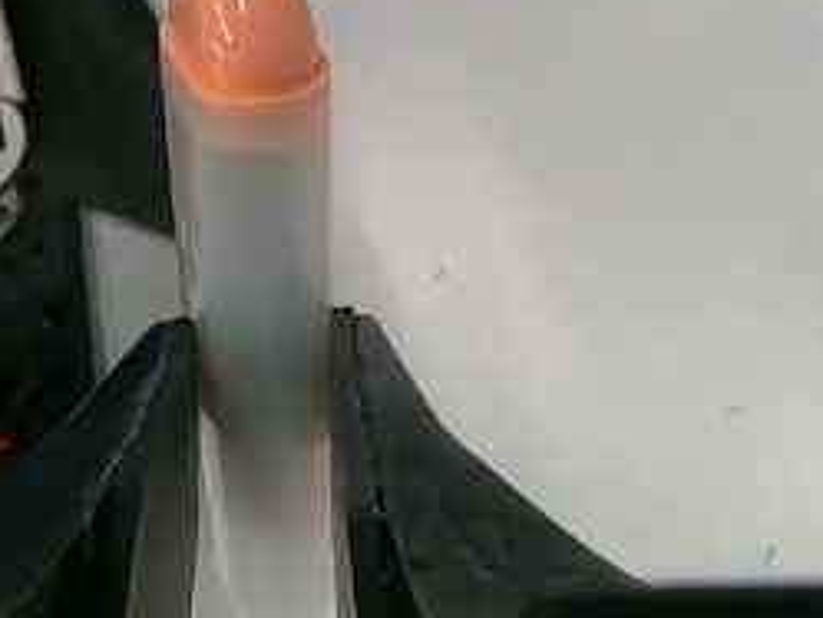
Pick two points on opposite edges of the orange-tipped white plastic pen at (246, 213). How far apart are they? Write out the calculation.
True size ≈ 1.5 cm
Endpoints: (176, 213), (328, 213)
Size in the image = 328 - 176 = 152 px
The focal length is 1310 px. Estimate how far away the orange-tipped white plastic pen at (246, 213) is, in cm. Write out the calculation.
Distance = focal length * true size / size in the image = 1310 * 1.5 / 152 = 12.9 cm
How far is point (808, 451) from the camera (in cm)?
28.8
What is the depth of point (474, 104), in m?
0.419
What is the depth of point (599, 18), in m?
0.401
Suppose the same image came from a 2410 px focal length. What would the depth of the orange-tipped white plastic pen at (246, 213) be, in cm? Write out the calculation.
Distance = focal length * true size / size in the image = 2410 * 1.5 / 152 = 23.8 cm
